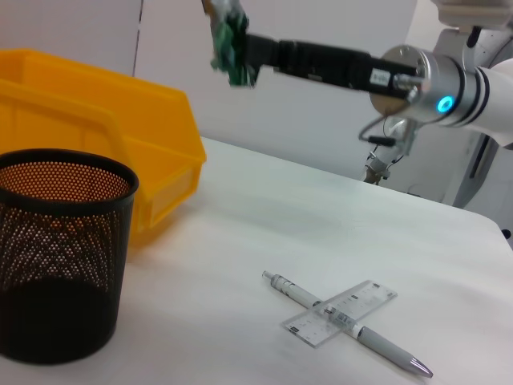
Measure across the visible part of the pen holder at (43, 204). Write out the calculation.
True size: about 12.8 cm
Edges: (69, 151), (69, 360)
Apparent size = 360 - 151 = 209 px
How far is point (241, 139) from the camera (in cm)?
80.1
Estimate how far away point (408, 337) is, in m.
0.39
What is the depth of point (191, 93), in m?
0.79
